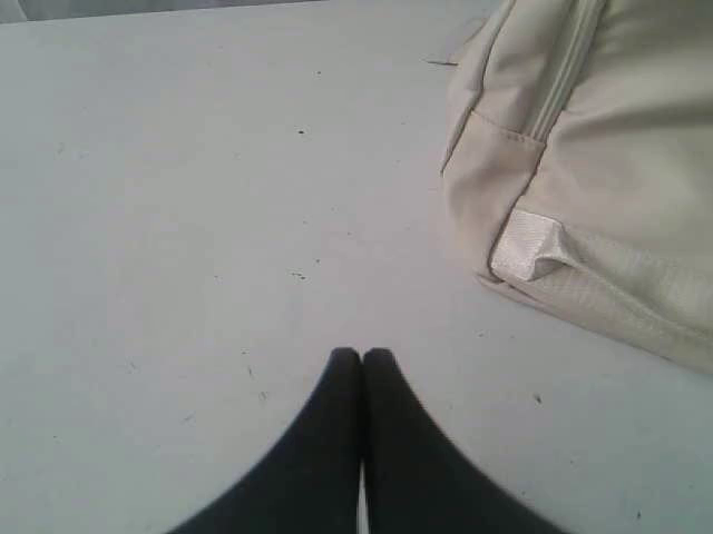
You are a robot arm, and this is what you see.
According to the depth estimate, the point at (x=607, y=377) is 26 centimetres from the camera.
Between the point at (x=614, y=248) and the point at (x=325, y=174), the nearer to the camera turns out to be the point at (x=614, y=248).
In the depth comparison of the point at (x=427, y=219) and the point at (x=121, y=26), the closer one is the point at (x=427, y=219).
